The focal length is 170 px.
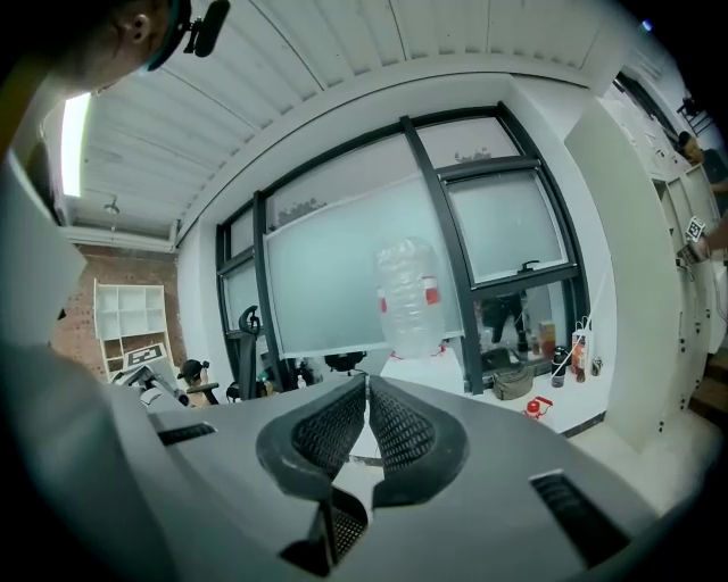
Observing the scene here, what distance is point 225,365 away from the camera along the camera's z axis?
1.724 meters

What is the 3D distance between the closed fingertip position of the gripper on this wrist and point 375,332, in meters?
1.186

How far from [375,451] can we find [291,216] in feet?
6.847

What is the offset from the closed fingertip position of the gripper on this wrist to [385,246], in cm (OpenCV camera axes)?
(7.2, -22.7, 50.8)

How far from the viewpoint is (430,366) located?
570 mm

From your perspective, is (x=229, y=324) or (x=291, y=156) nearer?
(x=291, y=156)

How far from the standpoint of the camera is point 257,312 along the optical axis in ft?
5.441

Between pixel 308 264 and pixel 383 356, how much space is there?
0.990m

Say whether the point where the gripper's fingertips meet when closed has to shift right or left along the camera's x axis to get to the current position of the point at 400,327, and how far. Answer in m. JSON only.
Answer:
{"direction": "right", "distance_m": 0.129}

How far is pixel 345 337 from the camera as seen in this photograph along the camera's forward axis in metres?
1.352

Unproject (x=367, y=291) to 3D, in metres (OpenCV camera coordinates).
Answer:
(0.006, -0.015, 1.277)

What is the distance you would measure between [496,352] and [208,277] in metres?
3.118

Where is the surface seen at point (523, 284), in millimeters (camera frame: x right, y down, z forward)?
(1005, -57, 881)

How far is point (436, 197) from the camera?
104.2 centimetres

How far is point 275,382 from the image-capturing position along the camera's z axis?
1512mm

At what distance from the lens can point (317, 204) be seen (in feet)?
4.733

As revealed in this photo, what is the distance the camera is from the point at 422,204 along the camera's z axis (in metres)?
1.144

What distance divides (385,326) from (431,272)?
0.908 feet

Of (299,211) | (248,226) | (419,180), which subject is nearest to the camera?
(419,180)

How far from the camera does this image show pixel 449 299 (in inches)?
43.00

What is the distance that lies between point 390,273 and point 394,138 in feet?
4.759

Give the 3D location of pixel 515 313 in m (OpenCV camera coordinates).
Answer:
(1.059, 0.139, 1.000)

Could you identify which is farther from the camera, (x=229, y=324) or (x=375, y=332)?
(x=229, y=324)

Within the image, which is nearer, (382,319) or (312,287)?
(382,319)

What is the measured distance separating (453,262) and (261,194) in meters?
2.098

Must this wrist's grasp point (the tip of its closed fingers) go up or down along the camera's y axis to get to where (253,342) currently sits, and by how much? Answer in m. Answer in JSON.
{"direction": "down", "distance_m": 0.210}

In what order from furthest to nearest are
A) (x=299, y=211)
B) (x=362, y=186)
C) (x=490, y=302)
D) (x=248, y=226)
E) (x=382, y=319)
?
1. (x=248, y=226)
2. (x=299, y=211)
3. (x=362, y=186)
4. (x=490, y=302)
5. (x=382, y=319)
